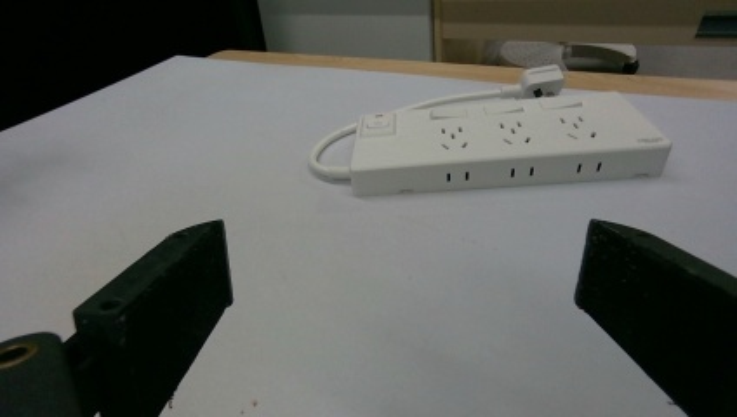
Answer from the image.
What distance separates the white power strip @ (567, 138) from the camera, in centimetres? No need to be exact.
26 centimetres.
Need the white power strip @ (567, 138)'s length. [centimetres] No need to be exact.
21 centimetres.
